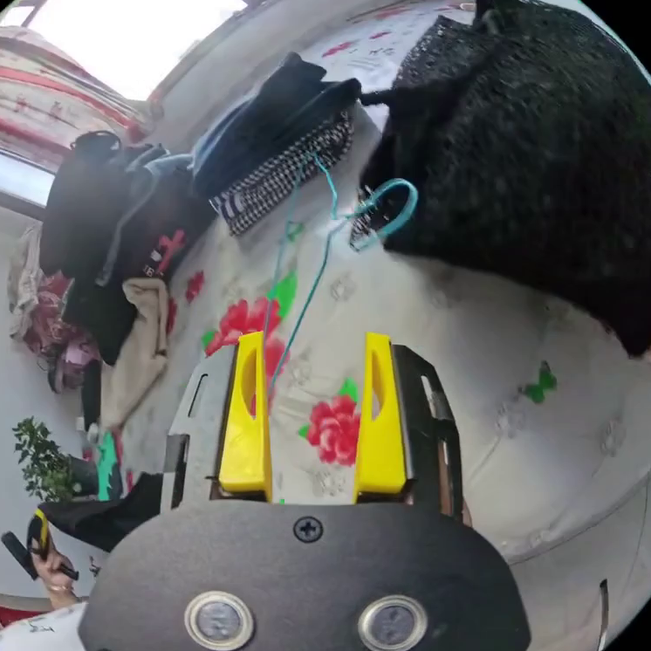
**Question:** Range to pixel (434,524), in metres? Reply in plain English.
**Answer:** Estimated at 0.042 m.

**Question:** At what distance from the camera does pixel (267,523) appear, in metres? Reply in plain English.
**Answer:** Close to 0.041 m.

**Question:** How far into the scene is pixel (235,514), counting from the camera, in metres? Reply in plain English.
**Answer:** Estimated at 0.042 m.

**Question:** Compute the depth of pixel (328,556) in camera coordinates. Give it in metres. Reply in plain English.
**Answer:** It's 0.036 m away.

**Question:** Checking: how far is pixel (317,557) from my camera right now, in metres? Reply in plain English.
**Answer:** 0.036 m, roughly.

**Question:** distance from pixel (317,557) to pixel (434,524), in metres? Reply in plain English.
**Answer:** Estimated: 0.027 m.

